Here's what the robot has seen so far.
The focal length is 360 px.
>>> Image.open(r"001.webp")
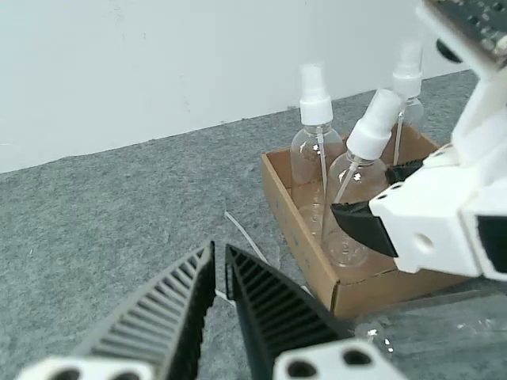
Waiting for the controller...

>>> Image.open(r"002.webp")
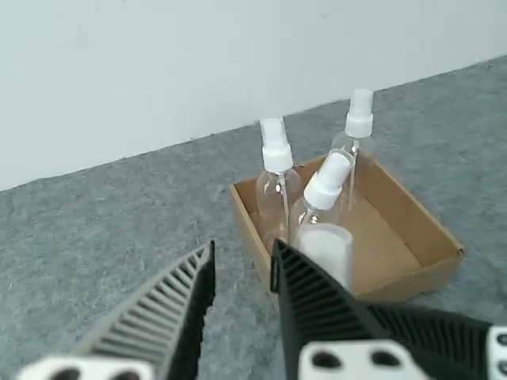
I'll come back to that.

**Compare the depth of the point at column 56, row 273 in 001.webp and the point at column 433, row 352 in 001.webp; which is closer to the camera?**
The point at column 433, row 352 in 001.webp

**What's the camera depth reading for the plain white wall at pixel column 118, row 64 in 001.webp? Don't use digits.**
Thirty-nine centimetres

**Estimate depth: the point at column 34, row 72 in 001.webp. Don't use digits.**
Thirty-seven centimetres

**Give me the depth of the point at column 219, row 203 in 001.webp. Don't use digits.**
Thirty-three centimetres

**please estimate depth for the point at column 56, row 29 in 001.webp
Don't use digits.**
Thirty-six centimetres

